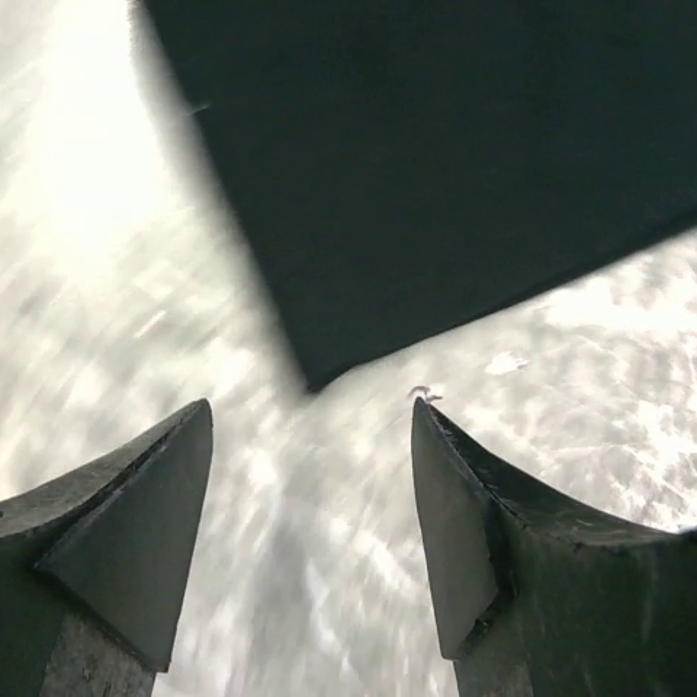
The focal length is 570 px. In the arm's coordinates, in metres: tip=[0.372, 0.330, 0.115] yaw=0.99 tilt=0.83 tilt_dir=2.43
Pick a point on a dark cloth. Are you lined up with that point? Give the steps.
Dark cloth: at (429, 163)
Spot straight below the gripper: (286, 374)
Offset right in the image ≈ 0.061 m
Offset up in the image ≈ 0.091 m
Image right, in the arm's axes = (cos(yaw), sin(yaw)) = (cos(0.99), sin(0.99)) = (0.549, 0.836)
Image up, in the arm's axes = (-sin(yaw), cos(yaw)) = (-0.836, 0.549)
Move = offset right · image right + offset up · image up = 0.061 · (0.549, 0.836) + 0.091 · (-0.836, 0.549) = (-0.043, 0.101) m
Goal = tip + move = (0.372, 0.330) + (-0.043, 0.101) = (0.329, 0.431) m
Distance to move = √((-0.043)² + 0.101²) = 0.110 m
Lined up (within 0.02 m)? 0.110 ≥ 0.02, so no
